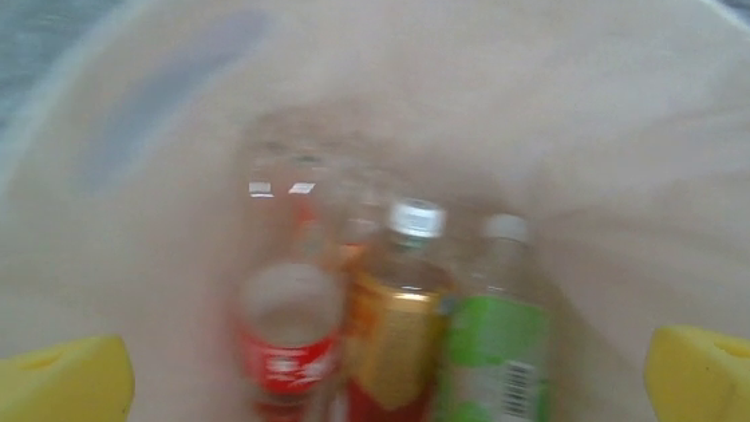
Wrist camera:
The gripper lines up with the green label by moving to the right.
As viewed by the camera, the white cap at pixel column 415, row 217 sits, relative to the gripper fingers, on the right.
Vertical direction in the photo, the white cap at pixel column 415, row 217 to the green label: down.
